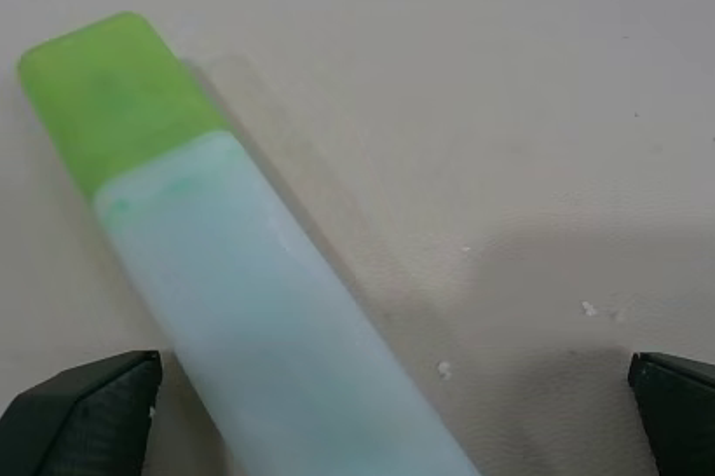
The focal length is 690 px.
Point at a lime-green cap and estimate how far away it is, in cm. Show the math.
Position in the image: (122, 100)
Edges: (48, 129), (182, 61)
Apparent size = sqrt((182 - 48)^2 + (129 - 61)^2) = 150 px
Real size: about 2.4 cm
Depth = focal length * real size / apparent size = 690 * 2.4 / 150 = 11.0 cm
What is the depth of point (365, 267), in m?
0.111
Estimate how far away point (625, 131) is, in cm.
12.1
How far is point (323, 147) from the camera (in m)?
0.120
